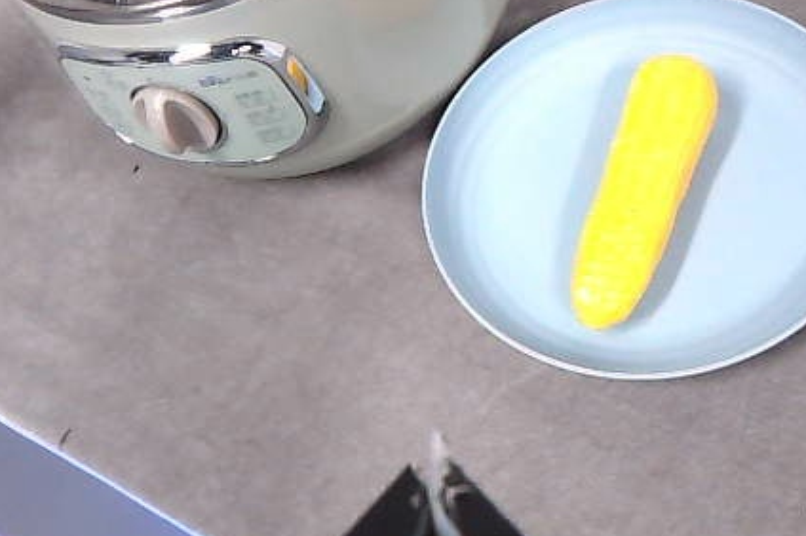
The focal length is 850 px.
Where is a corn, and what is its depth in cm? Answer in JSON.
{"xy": [645, 194], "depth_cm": 36.3}
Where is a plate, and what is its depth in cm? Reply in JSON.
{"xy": [780, 229], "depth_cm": 37.8}
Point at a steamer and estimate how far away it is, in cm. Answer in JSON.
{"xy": [383, 37], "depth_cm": 37.6}
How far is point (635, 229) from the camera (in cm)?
35.9
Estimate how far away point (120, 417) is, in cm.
42.8
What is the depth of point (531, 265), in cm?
40.0
